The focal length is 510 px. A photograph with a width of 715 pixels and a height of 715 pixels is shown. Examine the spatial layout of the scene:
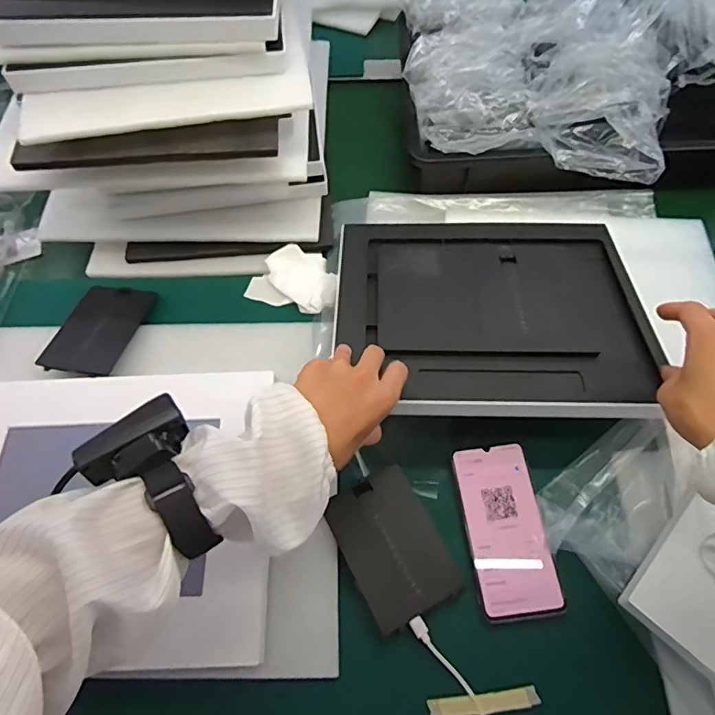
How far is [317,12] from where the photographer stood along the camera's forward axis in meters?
0.76

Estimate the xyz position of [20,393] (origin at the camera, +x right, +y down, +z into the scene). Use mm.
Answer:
(-333, 36, 504)

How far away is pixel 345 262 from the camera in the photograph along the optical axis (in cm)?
54.7

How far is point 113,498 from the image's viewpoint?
301 mm

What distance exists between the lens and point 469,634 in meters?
0.41

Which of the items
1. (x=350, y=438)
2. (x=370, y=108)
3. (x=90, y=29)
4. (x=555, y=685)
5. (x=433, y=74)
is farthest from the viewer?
(x=370, y=108)

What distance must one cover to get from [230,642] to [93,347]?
12.63 inches

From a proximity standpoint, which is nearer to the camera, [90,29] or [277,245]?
[90,29]

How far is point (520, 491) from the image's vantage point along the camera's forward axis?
0.46 m

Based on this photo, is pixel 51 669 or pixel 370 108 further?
pixel 370 108

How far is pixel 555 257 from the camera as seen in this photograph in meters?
0.54

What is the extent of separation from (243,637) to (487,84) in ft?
2.07

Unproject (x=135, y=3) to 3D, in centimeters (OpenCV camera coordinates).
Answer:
(-19.3, -30.6, 44.2)

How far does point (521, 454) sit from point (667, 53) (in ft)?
1.75

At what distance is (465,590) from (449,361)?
0.634 feet

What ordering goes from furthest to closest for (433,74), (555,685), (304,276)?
(433,74), (304,276), (555,685)

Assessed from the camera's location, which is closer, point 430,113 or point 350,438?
point 350,438

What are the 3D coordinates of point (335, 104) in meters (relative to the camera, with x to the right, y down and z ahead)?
(-0.031, -0.363, 0.732)

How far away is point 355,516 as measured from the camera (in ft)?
1.48

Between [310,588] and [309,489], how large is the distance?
15.3 cm

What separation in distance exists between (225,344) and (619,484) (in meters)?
0.40

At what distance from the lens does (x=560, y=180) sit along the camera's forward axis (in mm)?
637

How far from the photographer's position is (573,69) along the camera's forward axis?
22.82 inches
